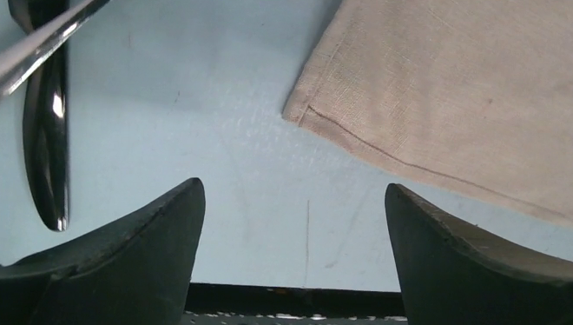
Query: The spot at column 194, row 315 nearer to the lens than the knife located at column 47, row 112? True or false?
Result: false
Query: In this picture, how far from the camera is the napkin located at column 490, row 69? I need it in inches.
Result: 8.0
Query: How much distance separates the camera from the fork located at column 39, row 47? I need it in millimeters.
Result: 145
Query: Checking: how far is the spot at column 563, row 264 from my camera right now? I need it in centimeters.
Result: 7.1
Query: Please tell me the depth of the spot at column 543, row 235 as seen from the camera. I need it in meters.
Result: 0.300
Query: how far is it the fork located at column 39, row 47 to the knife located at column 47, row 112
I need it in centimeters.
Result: 2.9
